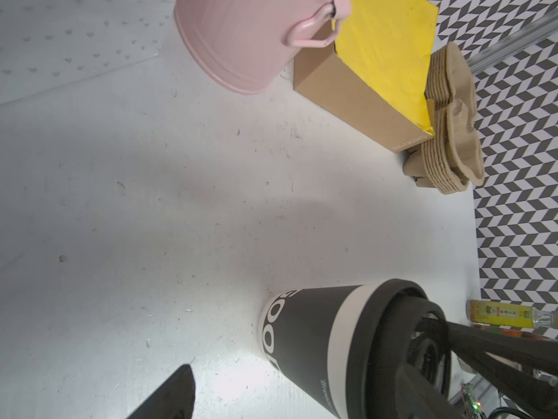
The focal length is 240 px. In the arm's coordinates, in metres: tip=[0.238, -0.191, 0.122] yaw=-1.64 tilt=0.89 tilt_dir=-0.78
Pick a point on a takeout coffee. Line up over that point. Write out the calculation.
Takeout coffee: pixel (315, 339)
Spot straight below the gripper: (195, 333)
Gap right in the picture ≈ 0.041 m
Gap up in the picture ≈ 0.004 m
Picture right, in the arm's axes = (cos(yaw), sin(yaw)) = (cos(-1.64), sin(-1.64)) = (-0.069, -0.998)
Picture up, in the arm's axes = (-sin(yaw), cos(yaw)) = (0.998, -0.069)
Move = gap right * picture right + gap up * picture up = 0.041 * (-0.069, -0.998) + 0.004 * (0.998, -0.069) = (0.001, -0.041) m
Goal = tip + move = (0.238, -0.191) + (0.001, -0.041) = (0.239, -0.232) m
Length of the move = sqrt(0.001^2 + (-0.041)^2) = 0.041 m
Lined up before moving (within 0.02 m)? 0.041 >= 0.02, so no
